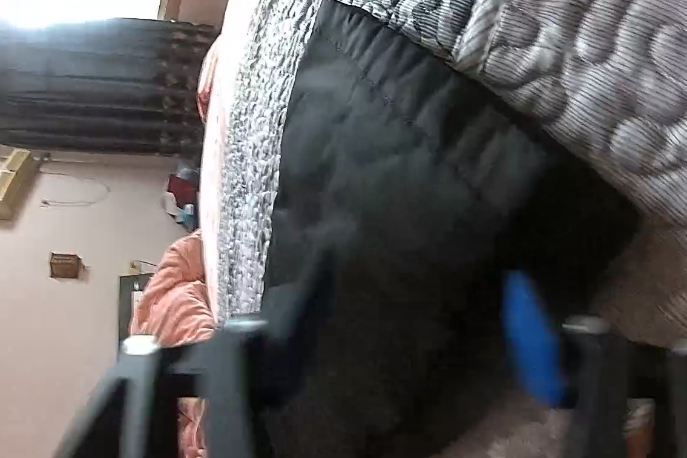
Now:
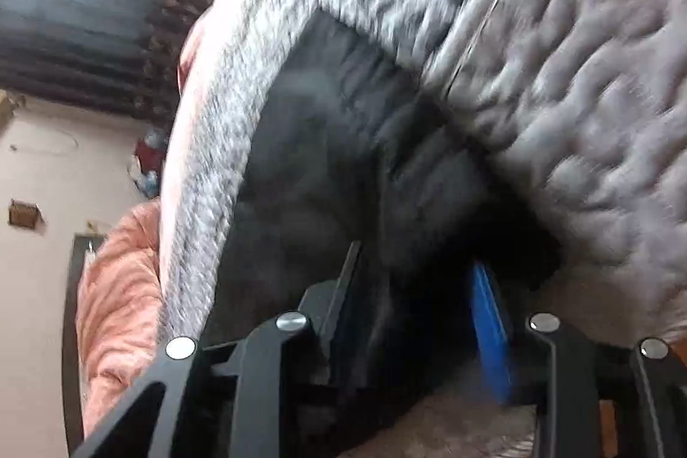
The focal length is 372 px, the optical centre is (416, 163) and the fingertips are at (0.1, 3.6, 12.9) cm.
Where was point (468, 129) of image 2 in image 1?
[513, 103]
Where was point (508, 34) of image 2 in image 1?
out of view
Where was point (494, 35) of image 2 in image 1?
[523, 1]
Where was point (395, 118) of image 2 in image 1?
[433, 101]
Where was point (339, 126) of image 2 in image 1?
[370, 116]
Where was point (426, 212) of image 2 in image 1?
[484, 192]
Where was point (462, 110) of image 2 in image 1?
[502, 85]
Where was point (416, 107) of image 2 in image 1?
[452, 88]
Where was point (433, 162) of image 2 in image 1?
[482, 141]
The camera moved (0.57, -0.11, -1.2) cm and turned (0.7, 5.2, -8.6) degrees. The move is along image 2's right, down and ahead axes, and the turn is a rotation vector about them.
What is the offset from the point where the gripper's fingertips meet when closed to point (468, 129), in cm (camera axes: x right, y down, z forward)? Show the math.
Same point in image 1: (513, 103)
Lens distortion: too large to triangulate
Estimated depth ≈ 15.4 cm
Right of the camera = (x - centre x) · depth / focal length = (468 - 416) · 15.4 / 372 = 2.2 cm
Down from the camera = (y - centre y) · depth / focal length = (129 - 163) · 15.4 / 372 = -1.4 cm
From the fingertips = (right, down, depth) - fingertips = (2.2, -1.4, 15.4) - (0.1, 3.6, 12.9) = (2.1, -5.0, 2.5) cm
Would closing now pinch that exact spot? no
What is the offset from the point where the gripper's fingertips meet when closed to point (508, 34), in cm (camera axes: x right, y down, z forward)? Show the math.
Same point in image 1: out of view, so can't triangulate
Estimated depth ≈ 14.2 cm
Right of the camera ≈ 3.7 cm
Down from the camera ≈ -5.3 cm
From the fingertips = (right, down, depth) - fingertips = (3.7, -5.3, 14.2) - (0.1, 3.6, 12.9) = (3.6, -8.9, 1.3) cm
Would closing now pinch that exact spot? no
